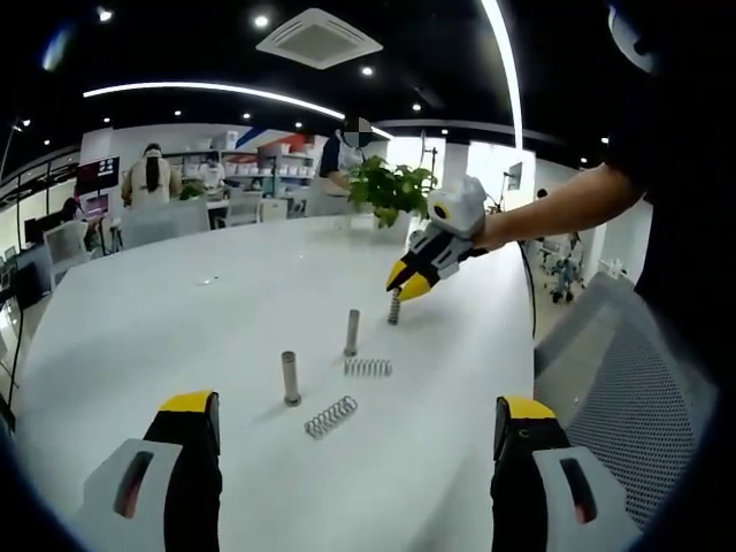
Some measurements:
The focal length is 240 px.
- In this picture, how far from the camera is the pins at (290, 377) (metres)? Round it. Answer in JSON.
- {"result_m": 0.19}
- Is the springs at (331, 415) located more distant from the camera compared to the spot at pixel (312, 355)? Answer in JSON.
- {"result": false}
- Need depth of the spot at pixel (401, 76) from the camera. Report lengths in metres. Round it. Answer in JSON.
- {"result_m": 2.76}
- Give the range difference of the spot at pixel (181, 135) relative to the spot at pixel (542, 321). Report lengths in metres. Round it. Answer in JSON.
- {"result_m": 0.69}
